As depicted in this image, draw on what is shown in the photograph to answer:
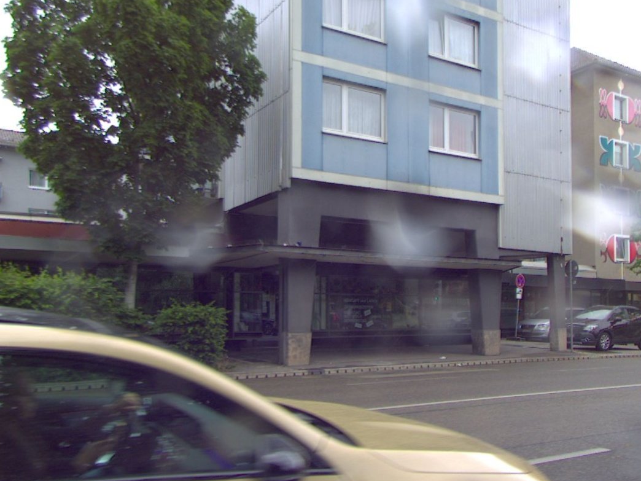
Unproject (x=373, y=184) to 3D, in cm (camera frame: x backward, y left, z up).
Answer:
(-1729, -148, 150)

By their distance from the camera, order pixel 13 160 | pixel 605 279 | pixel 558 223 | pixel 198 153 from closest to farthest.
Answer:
pixel 198 153 → pixel 558 223 → pixel 605 279 → pixel 13 160

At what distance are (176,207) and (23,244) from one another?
3.77 metres

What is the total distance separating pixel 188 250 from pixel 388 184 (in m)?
5.89

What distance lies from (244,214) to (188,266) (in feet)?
8.06

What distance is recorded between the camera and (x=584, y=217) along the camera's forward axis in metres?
36.4

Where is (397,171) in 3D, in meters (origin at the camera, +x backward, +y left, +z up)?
(-17.44, -2.17, 1.87)

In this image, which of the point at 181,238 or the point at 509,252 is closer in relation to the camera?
the point at 181,238

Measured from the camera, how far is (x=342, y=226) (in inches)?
858

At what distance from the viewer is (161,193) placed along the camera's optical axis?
15036 millimetres

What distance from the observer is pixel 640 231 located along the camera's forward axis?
31023mm

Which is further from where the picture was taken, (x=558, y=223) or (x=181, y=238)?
(x=558, y=223)

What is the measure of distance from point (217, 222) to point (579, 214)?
2554 centimetres

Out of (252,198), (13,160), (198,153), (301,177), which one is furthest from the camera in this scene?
(13,160)

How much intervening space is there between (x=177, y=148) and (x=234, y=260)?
231 inches

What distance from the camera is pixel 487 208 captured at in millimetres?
19689

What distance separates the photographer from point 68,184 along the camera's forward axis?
13.1 metres

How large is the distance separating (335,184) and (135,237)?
5502 millimetres

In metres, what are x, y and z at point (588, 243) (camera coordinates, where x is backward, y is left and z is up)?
(-36.09, -15.77, -0.20)

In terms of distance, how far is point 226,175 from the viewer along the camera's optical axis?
753 inches

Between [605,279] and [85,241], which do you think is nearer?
[85,241]

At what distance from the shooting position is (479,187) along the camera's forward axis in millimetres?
19207

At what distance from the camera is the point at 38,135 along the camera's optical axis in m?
13.4
